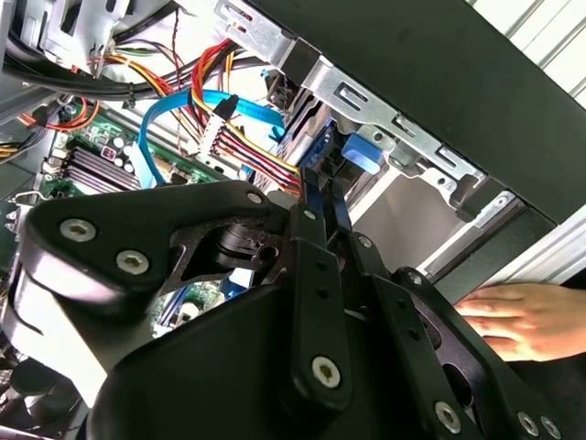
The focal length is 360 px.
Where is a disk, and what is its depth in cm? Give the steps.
Location: (352, 151)
Edge pixels: (345, 142), (379, 166)
Size in the image = sqrt((379 - 345)**2 + (166 - 142)**2) = 42 px
Physical size ~ 1.7 cm
Distance from the camera = focal length * physical size / size in the image = 360 * 1.7 / 42 = 14.6 cm
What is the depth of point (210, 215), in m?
0.095
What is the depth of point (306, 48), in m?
0.121
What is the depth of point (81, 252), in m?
0.066
